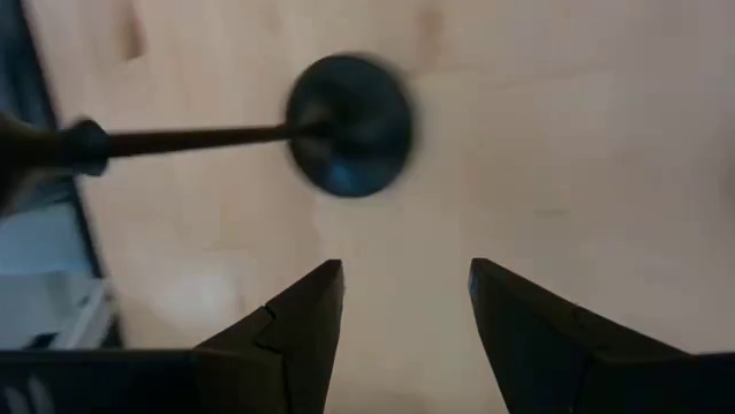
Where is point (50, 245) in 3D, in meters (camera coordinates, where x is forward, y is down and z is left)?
(0.300, 0.031, 0.258)

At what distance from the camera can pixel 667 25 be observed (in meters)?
0.132

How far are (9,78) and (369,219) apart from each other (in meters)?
0.298

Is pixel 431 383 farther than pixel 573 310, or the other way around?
pixel 431 383

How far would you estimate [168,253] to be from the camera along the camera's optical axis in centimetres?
25.4

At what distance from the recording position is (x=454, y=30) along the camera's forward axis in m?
0.158

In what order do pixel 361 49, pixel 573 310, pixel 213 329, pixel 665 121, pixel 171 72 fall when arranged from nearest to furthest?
pixel 573 310 < pixel 665 121 < pixel 361 49 < pixel 171 72 < pixel 213 329

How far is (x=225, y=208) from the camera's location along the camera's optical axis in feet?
0.742

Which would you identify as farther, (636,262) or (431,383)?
(431,383)

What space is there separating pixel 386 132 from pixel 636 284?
0.407ft

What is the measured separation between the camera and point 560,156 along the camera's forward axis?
153 mm

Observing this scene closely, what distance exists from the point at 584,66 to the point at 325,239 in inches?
5.63

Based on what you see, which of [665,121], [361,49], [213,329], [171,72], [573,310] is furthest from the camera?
[213,329]

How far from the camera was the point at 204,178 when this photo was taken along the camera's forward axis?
0.227 metres

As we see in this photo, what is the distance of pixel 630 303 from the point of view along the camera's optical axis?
15.5 cm

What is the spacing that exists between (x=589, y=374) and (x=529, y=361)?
0.058ft

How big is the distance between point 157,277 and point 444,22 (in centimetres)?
24.7

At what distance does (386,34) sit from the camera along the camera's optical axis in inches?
6.65

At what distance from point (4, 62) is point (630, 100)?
0.398 meters

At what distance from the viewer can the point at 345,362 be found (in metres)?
0.217

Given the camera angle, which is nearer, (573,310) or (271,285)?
(573,310)

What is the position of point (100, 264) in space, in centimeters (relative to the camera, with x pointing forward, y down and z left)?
(28.5, 4.5, 20.6)

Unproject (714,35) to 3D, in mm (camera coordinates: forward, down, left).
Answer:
(128, -59, -120)
